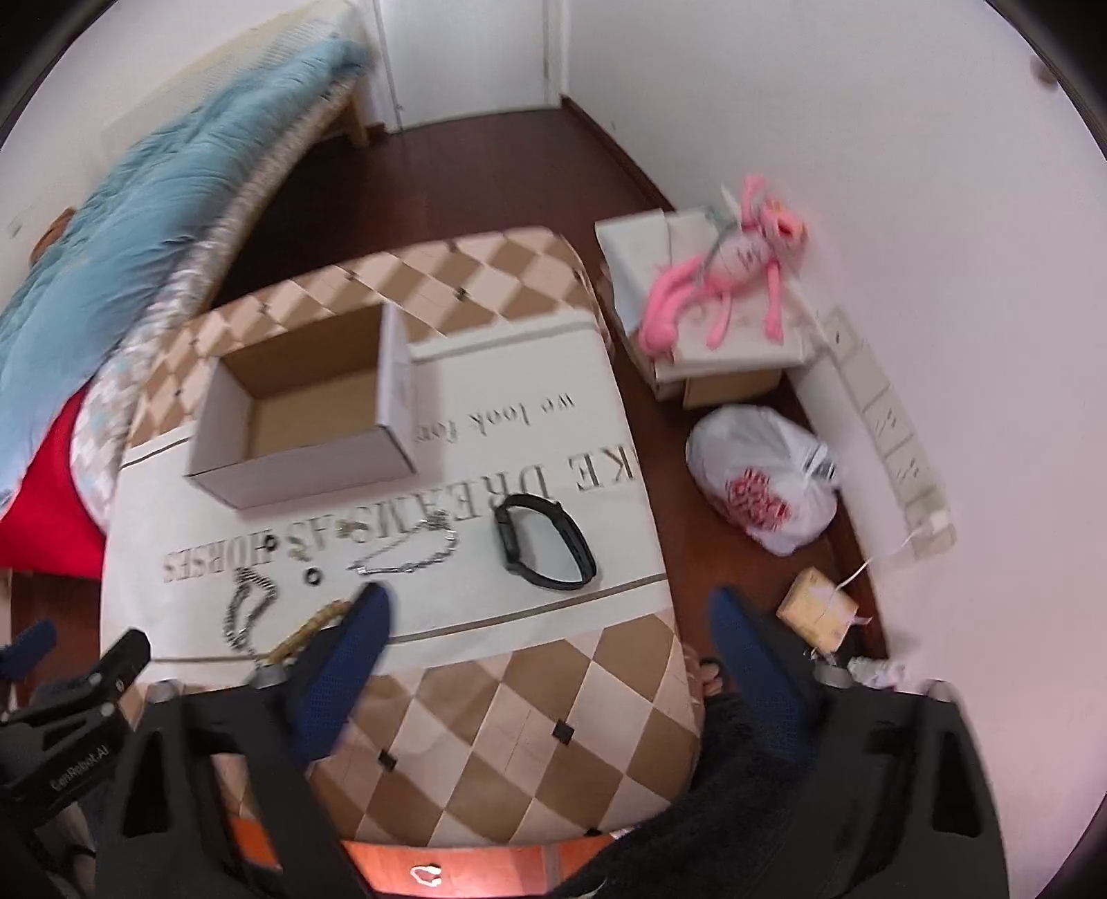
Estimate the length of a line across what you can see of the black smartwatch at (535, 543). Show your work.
Physical size ≈ 5.1 cm
Opposite edges: (504, 551), (581, 533)
Apparent size = √((581 - 504)² + (551 - 533)²) = 79 px
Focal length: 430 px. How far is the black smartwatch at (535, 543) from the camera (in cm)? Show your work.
Distance = focal length × physical size / apparent size = 430 × 5.1 / 79 = 27.8 cm
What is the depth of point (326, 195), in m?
1.325
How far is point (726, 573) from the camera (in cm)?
71.5
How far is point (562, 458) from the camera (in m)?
0.316
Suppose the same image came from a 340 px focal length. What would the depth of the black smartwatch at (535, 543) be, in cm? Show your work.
Distance = focal length × physical size / apparent size = 340 × 5.1 / 79 = 21.9 cm
